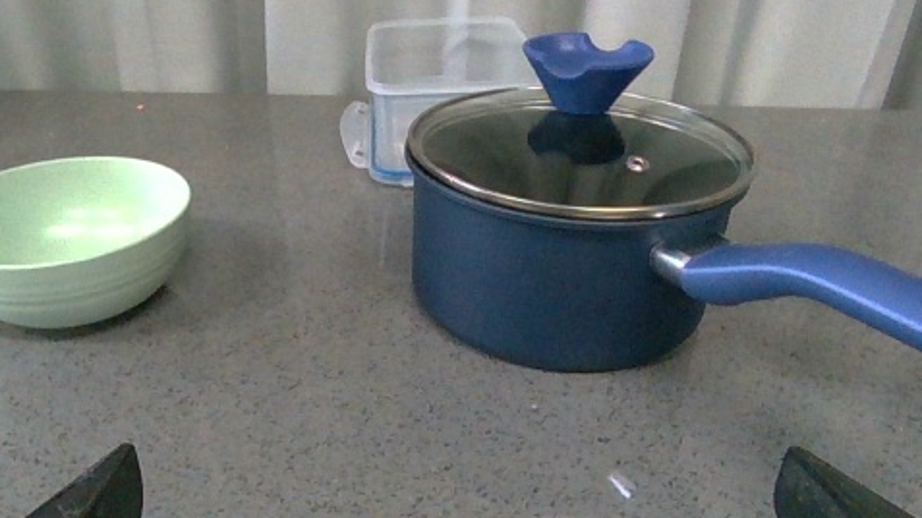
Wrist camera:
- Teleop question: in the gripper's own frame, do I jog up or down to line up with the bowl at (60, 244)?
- down
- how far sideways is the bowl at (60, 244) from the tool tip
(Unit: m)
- 0.204 meters left
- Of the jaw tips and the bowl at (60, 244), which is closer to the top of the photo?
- the bowl at (60, 244)
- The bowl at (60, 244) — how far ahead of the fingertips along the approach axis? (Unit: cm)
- 34.1 centimeters
